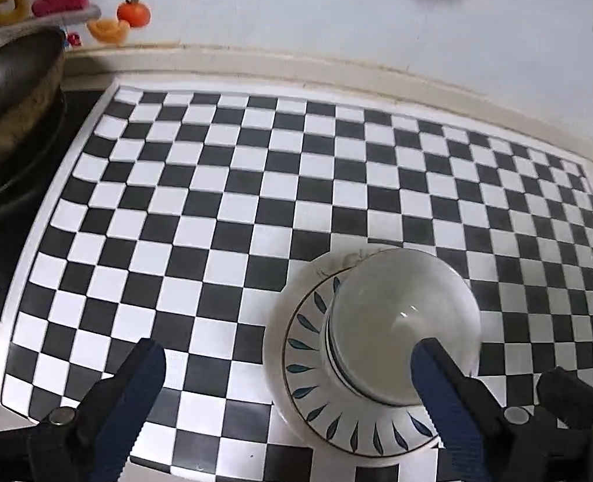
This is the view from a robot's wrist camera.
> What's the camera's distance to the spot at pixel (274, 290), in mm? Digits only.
365
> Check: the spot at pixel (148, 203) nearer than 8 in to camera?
no
